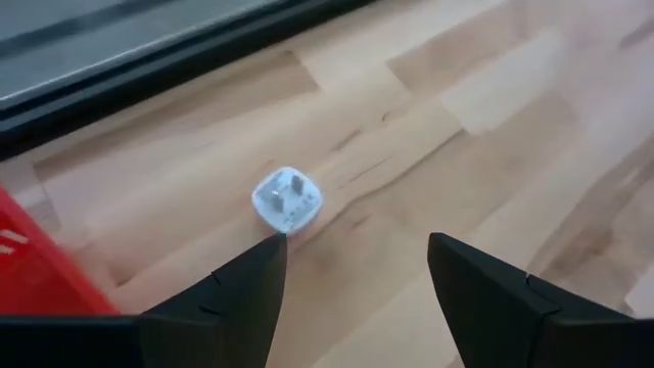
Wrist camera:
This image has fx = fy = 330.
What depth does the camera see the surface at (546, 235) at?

Close to 212 mm.

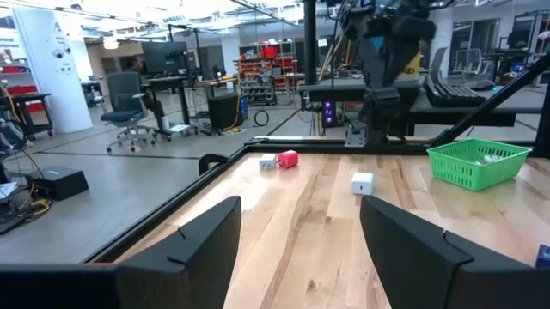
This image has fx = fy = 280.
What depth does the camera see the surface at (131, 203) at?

Close to 2457 mm.

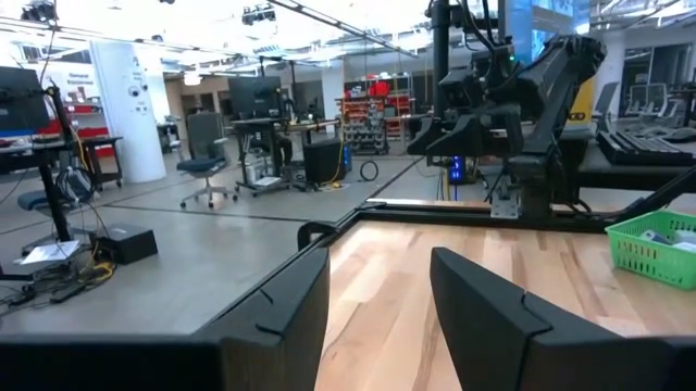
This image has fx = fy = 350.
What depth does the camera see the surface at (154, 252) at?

Close to 2998 mm.

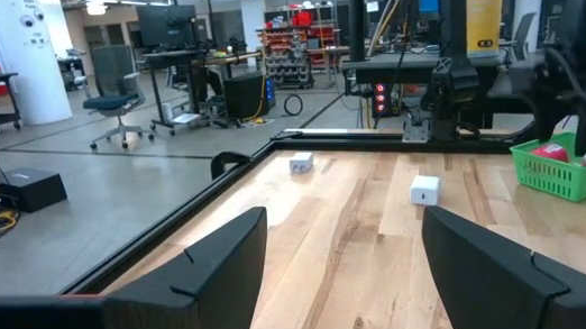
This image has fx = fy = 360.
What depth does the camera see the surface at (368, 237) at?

Close to 451 mm.

